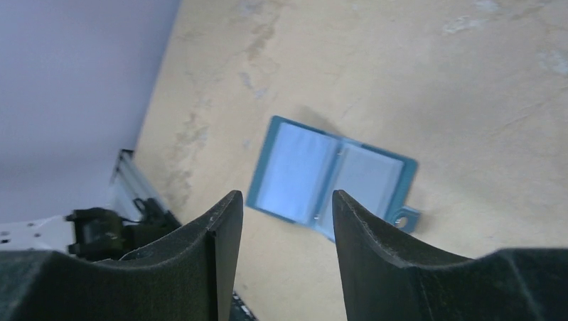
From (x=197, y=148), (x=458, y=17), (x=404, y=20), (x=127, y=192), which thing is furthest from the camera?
(x=127, y=192)

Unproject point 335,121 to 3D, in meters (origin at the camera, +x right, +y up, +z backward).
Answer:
(0.055, 0.042, -0.331)

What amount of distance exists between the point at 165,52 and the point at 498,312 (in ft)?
2.29

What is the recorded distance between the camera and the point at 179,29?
60.3 centimetres

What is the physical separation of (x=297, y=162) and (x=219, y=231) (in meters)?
0.23

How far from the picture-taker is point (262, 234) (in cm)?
38.5

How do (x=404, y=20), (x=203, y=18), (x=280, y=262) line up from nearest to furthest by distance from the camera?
(x=404, y=20)
(x=280, y=262)
(x=203, y=18)

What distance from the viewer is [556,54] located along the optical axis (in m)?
0.21

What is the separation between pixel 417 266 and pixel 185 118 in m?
0.54

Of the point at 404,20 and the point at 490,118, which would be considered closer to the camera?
the point at 490,118

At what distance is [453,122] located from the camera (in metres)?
0.25

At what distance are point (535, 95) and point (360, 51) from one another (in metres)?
0.16

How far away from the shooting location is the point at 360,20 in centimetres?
32.3

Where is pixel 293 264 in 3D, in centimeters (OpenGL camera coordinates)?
(1.0, -11.8, -34.7)

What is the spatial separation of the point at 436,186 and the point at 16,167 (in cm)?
73.0

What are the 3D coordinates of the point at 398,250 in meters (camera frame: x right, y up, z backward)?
(0.029, -0.022, -0.076)

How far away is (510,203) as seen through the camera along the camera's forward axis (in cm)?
21.7

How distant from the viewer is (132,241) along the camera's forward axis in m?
0.47

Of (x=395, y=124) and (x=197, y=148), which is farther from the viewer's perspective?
(x=197, y=148)

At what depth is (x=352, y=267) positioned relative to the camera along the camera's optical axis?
0.10 metres

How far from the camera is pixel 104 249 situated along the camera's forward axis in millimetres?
416

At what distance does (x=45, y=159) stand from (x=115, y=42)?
0.28 meters

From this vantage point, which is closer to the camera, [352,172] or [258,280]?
[352,172]
